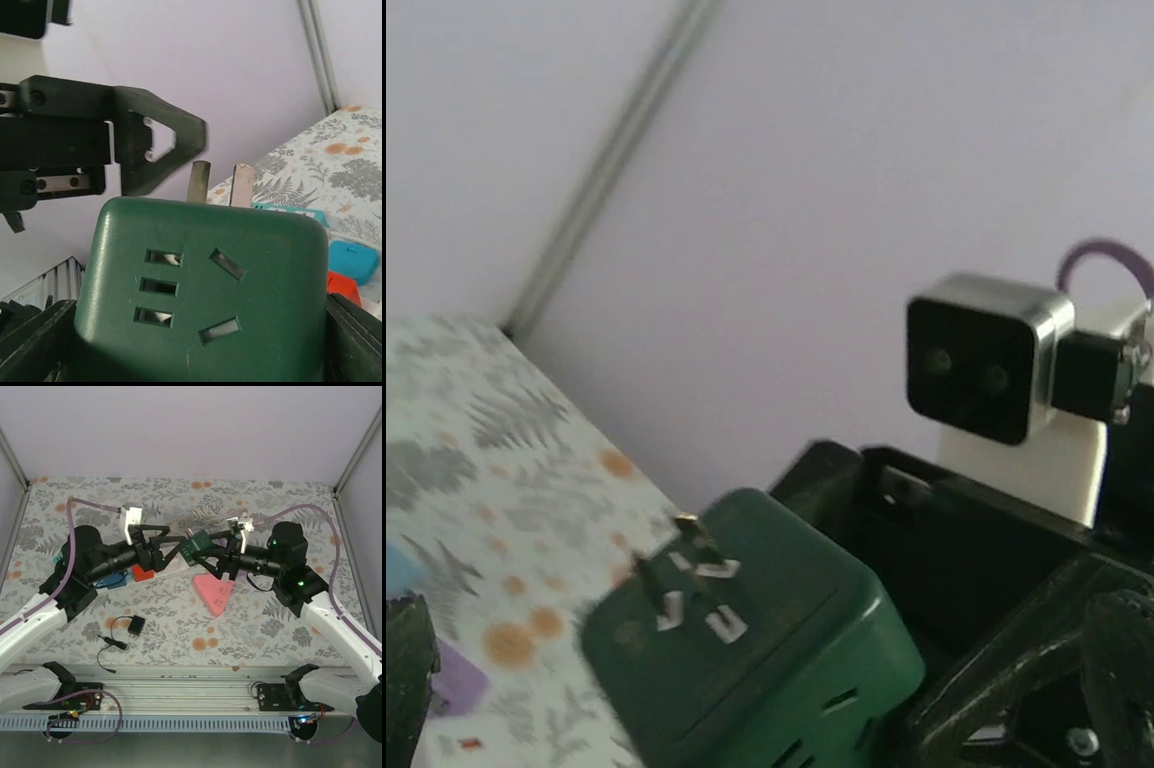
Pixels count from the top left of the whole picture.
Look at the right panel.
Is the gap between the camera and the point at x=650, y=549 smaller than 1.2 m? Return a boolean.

True

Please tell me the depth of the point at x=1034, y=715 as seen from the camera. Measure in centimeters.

Measured from the camera, the point at x=1034, y=715 is 17.3 cm away.

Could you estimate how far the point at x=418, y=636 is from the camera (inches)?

The point at x=418, y=636 lies at roughly 3.6 in from the camera.

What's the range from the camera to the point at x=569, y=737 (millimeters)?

The estimated depth of the point at x=569, y=737 from the camera is 472 mm.

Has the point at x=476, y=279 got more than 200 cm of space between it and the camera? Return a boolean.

False

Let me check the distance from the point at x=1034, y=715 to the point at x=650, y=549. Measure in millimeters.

Going straight from the point at x=1034, y=715 to the point at x=650, y=549 covers 553 mm.

